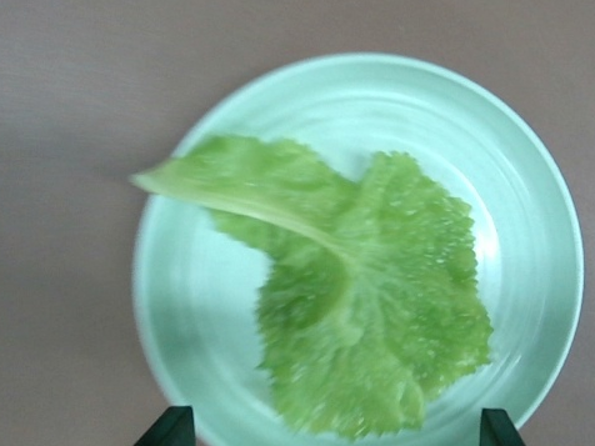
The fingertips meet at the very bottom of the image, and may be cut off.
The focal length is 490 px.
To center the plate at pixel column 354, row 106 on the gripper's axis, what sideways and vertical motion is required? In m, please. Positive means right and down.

(0.004, -0.123)

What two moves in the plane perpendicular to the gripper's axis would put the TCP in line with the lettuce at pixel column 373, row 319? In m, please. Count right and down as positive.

(0.013, -0.028)

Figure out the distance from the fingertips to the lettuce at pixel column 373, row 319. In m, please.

0.063

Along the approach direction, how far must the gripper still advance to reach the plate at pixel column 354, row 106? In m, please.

0.067

